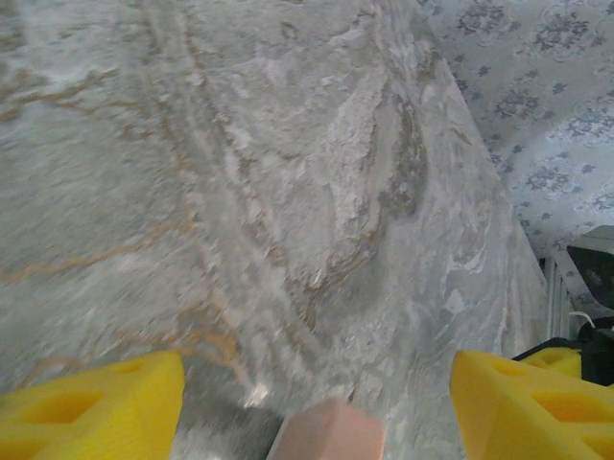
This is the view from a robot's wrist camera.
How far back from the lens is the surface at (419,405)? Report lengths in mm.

240

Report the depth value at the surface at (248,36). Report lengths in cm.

19.6

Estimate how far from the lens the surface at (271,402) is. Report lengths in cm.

16.1

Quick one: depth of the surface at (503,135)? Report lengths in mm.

490

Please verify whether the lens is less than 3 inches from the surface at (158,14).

no

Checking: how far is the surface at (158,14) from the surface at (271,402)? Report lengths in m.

0.174

